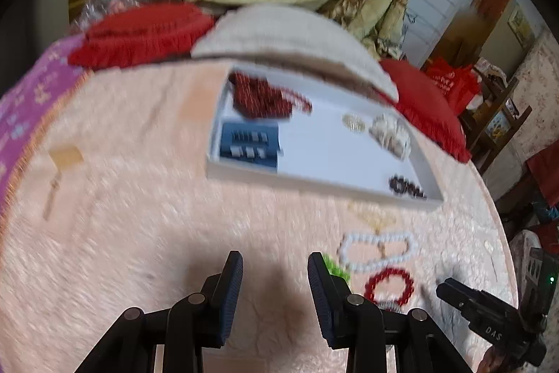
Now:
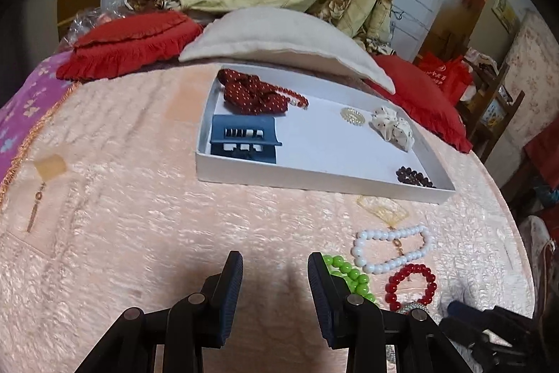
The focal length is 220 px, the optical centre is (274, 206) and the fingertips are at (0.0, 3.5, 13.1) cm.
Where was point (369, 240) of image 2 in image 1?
[354, 242]
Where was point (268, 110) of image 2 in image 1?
[273, 115]
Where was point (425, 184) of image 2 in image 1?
[416, 193]
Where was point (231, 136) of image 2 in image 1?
[238, 140]
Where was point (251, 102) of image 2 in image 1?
[258, 106]
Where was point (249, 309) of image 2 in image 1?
[246, 296]
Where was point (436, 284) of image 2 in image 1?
[414, 287]
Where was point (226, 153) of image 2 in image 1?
[233, 157]
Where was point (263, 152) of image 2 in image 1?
[266, 158]
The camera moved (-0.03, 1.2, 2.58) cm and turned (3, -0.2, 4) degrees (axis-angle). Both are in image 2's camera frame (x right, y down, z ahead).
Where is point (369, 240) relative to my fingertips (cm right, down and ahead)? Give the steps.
Same point in image 1: (354, 242)
Lens distortion: too large to triangulate
Estimated depth ≈ 19.2 cm
Right of the camera ≈ 9.0 cm
Down from the camera ≈ 3.2 cm
From the fingertips = (right, down, depth) - fingertips = (9.0, 3.2, 19.2) - (0.0, 3.5, 13.1) = (9.0, -0.3, 6.1) cm
Between the fingers? no
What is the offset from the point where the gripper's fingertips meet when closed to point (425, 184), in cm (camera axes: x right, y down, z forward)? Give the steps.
Same point in image 1: (416, 193)
Lens distortion: large, but it mostly cancels out here
Without the rotation = (416, 193) rotated by (-3, 0.2, -4) degrees = (416, 195)
Shift in y = 195 - 184 = 11 px
Pixels from centre = 195 - 206 = -11 px
Depth = (focal length × move down - pixels from centre × move ahead) / shift = (220 × 1.2 - (-11) × 2.58) / 11 = (264 - (-28.38)) / 11 = 292.38 / 11 = 26.6 cm
Right of the camera ≈ 22.3 cm
Down from the camera ≈ -3.3 cm
From the fingertips = (right, down, depth) - fingertips = (22.3, -3.3, 26.6) - (0.0, 3.5, 13.1) = (22.3, -6.8, 13.5) cm
Between the fingers? no
